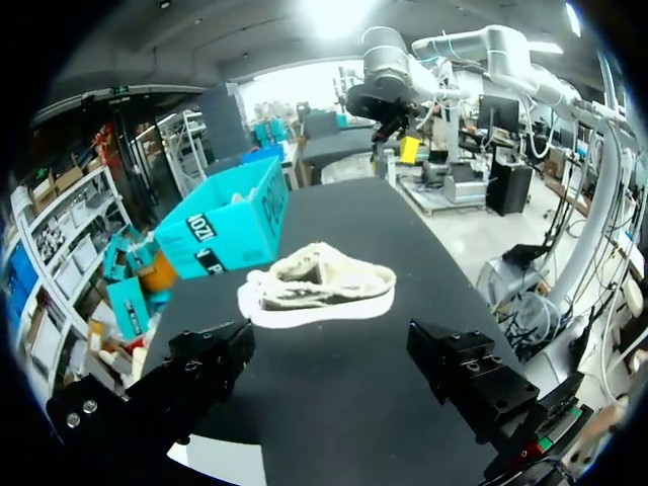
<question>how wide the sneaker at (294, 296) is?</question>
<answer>Approx. 12.0cm.</answer>
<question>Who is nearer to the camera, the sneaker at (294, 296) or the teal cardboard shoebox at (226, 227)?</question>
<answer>The sneaker.</answer>
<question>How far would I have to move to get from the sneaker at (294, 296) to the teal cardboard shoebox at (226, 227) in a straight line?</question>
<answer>Approx. 22.4cm.</answer>
